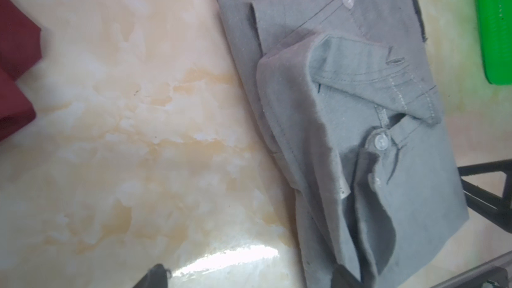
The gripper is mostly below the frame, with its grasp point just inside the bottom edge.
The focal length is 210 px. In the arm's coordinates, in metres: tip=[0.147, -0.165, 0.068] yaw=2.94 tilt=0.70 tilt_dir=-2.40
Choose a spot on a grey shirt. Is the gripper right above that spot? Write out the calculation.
Grey shirt: pixel (359, 134)
Where the gripper would land: (205, 240)
Offset right in the picture ≈ 0.111 m
Offset up in the picture ≈ 0.075 m
Picture right, in the arm's axes = (cos(yaw), sin(yaw)) = (cos(2.94), sin(2.94)) = (-0.980, 0.200)
Picture up, in the arm's axes = (-sin(yaw), cos(yaw)) = (-0.200, -0.980)
Move = offset right * picture right + offset up * picture up = 0.111 * (-0.980, 0.200) + 0.075 * (-0.200, -0.980) = (-0.124, -0.051) m
Target = tip + move = (0.147, -0.165) + (-0.124, -0.051) = (0.023, -0.216) m
Distance to move = sqrt((-0.124)^2 + (-0.051)^2) = 0.134 m
Lined up (within 0.02 m)? 0.134 >= 0.02, so no
